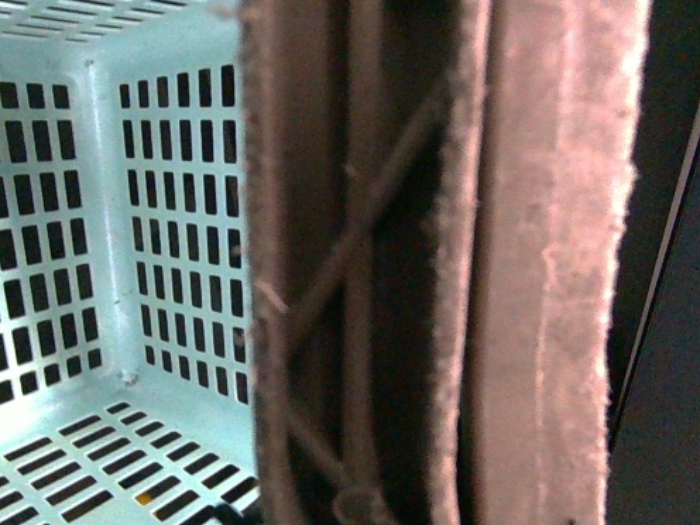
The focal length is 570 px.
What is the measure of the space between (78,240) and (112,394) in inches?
3.96

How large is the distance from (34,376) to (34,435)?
0.034m

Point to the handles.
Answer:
(360, 298)

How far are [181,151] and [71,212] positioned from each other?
78 millimetres

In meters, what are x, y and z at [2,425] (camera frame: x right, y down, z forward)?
(-0.194, 0.091, 0.302)

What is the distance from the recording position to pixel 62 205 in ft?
1.030

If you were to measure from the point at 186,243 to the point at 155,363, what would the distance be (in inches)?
3.52

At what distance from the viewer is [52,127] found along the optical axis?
302 millimetres

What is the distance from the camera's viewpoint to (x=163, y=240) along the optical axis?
12.81 inches

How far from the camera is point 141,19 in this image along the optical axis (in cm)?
25.6

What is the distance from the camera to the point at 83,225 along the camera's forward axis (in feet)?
1.068

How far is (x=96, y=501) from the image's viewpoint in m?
0.261

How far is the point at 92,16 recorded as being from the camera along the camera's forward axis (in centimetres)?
24.4

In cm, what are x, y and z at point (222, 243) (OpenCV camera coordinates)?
(-6.8, -1.0, 30.0)

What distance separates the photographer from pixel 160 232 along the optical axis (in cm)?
32.5
